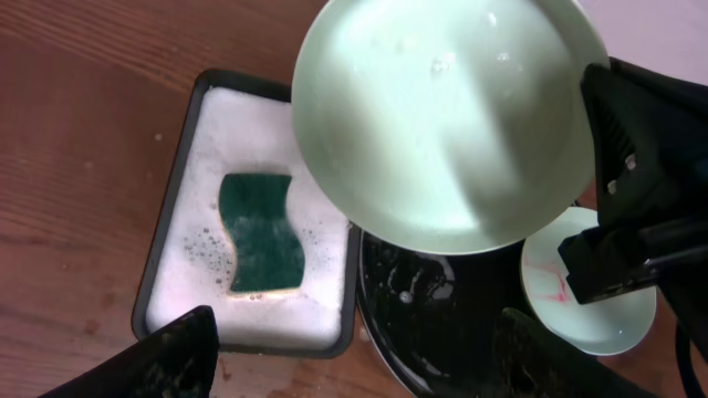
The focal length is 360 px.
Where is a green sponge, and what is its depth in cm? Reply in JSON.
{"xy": [261, 231], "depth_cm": 34.5}
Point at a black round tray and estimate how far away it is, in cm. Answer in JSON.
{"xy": [441, 315], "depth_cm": 40.7}
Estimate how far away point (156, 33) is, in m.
0.395
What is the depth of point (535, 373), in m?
0.075
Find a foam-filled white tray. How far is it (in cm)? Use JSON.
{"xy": [163, 221], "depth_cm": 32.9}
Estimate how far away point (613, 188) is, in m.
0.156
